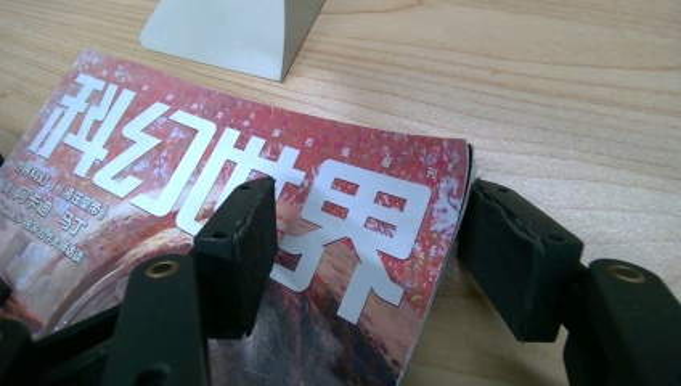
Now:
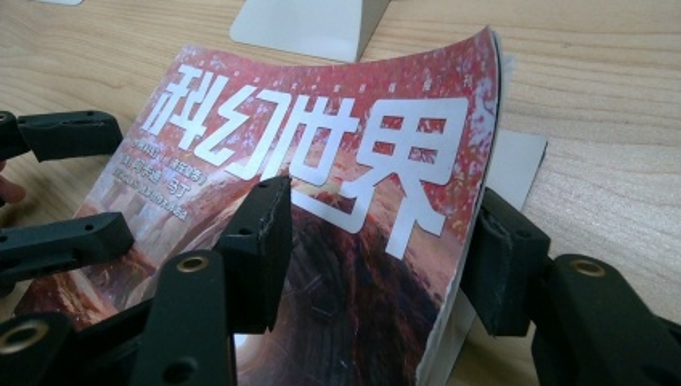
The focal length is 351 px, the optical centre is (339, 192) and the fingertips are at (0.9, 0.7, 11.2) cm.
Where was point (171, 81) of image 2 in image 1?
[66, 92]
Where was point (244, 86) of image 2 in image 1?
[155, 103]
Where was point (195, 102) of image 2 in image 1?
[95, 119]
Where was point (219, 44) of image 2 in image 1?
[127, 50]
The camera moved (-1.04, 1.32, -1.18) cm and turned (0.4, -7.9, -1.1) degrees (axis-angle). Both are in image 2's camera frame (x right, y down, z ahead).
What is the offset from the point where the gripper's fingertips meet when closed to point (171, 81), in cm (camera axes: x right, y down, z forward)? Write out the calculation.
Same point in image 1: (66, 92)
Lens distortion: small
Without the rotation = (66, 92) rotated by (-0.4, 7.9, 1.1) degrees = (139, 99)
Shift in x = 139 − 171 = -32 px
Pixels from centre = 139 − 339 = -200 px
Depth = (focal length × move right − pixels from centre × move ahead) / shift = (351 × (-1.04) − (-200) × (-1.18)) / (-32) = (-365.04 − 236) / (-32) = -601.04 / (-32) = 18.8 cm
Right of the camera = (x − centre x) × depth / focal length = (171 − 339) × 18.8 / 351 = -9.0 cm
Down from the camera = (y − centre y) × depth / focal length = (81 − 192) × 18.8 / 351 = -5.9 cm
From the fingertips = (right, down, depth) − fingertips = (-9.0, -5.9, 18.8) − (0.9, 0.7, 11.2) = (-9.9, -6.6, 7.6) cm
Is that point where the fingertips would close? no
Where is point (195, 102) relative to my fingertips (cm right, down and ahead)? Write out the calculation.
Same point in image 1: (95, 119)
Lens distortion: small
Without the rotation = (95, 119) rotated by (-0.4, 7.9, 1.1) degrees = (162, 123)
Shift in x = 162 − 195 = -33 px
Pixels from centre = 162 − 339 = -177 px
Depth = (focal length × move right − pixels from centre × move ahead) / shift = (351 × (-1.04) − (-177) × (-1.18)) / (-33) = (-365.04 − 208.86) / (-33) = -573.9 / (-33) = 17.4 cm
Right of the camera = (x − centre x) × depth / focal length = (195 − 339) × 17.4 / 351 = -7.1 cm
Down from the camera = (y − centre y) × depth / focal length = (102 − 192) × 17.4 / 351 = -4.5 cm
From the fingertips = (right, down, depth) − fingertips = (-7.1, -4.5, 17.4) − (0.9, 0.7, 11.2) = (-8.0, -5.2, 6.2) cm
Is that point where the fingertips would close? no
